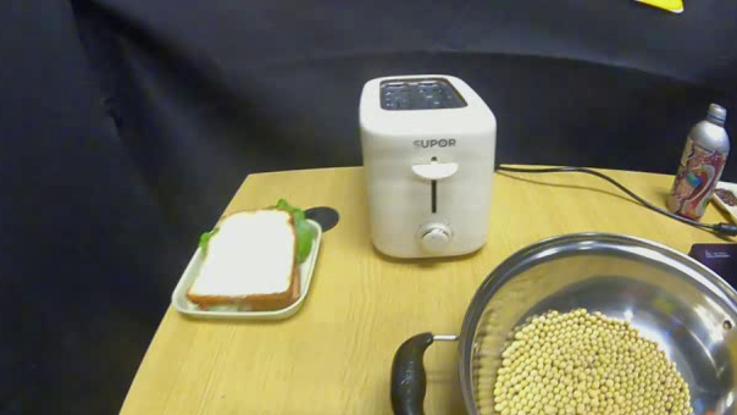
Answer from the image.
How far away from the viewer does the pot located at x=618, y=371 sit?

24.7 cm.

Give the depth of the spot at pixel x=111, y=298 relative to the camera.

51.3 cm.

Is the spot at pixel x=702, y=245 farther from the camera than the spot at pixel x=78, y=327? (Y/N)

N.

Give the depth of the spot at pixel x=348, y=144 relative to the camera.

64.0 cm.

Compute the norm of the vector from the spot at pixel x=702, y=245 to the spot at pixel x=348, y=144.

53.4 cm.

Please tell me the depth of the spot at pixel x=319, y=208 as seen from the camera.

48.8 cm.

